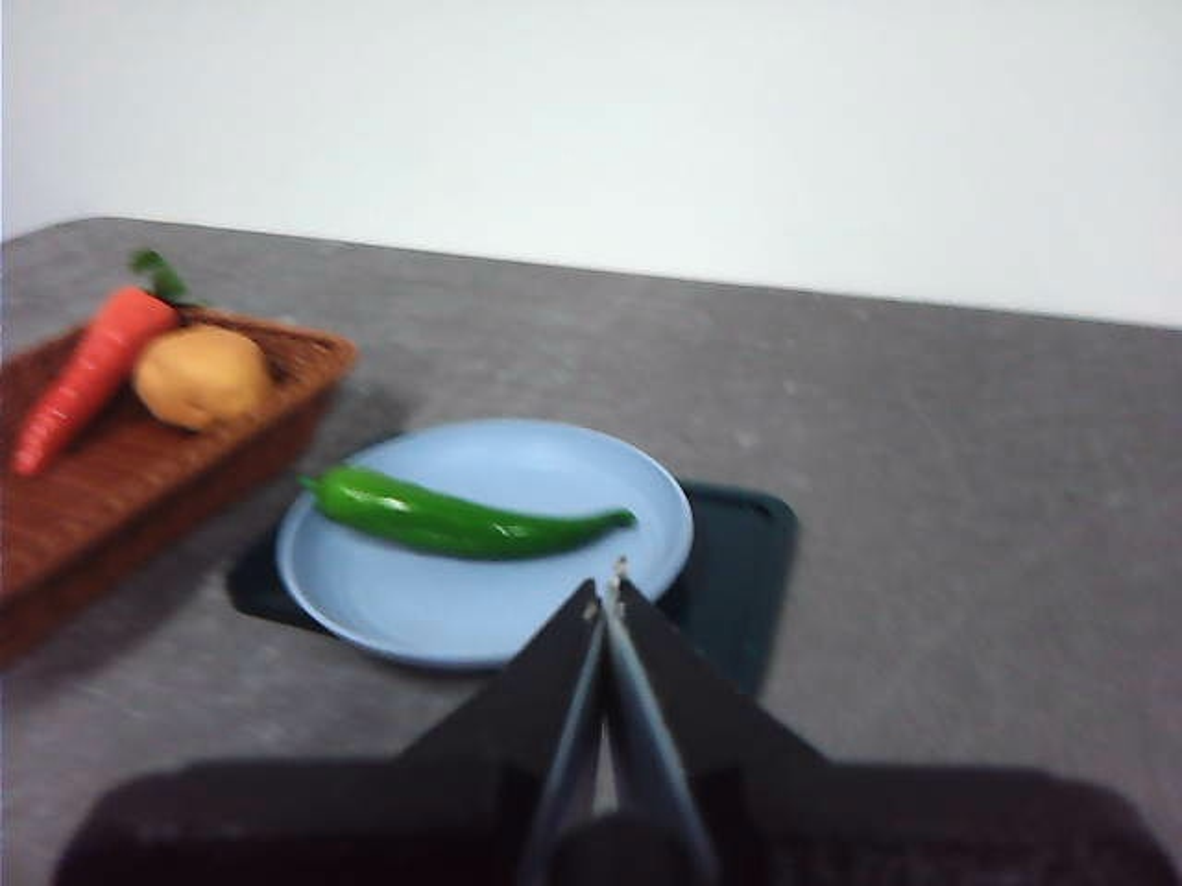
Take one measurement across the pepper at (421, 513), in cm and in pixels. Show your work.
Real size ≈ 14.0 cm
Edges: (314, 496), (589, 541)
Size in the image = √((589 - 314)² + (541 - 496)²) = 279 px
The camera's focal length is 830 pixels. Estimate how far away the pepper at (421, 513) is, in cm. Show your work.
Distance from the camera = focal length · real size / size in the image = 830 · 14.0 / 279 = 41.6 cm
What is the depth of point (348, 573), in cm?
41.0
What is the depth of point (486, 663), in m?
0.353
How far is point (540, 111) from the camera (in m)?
0.755
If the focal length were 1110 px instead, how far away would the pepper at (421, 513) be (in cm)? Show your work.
Distance from the camera = focal length · real size / size in the image = 1110 · 14.0 / 279 = 55.7 cm
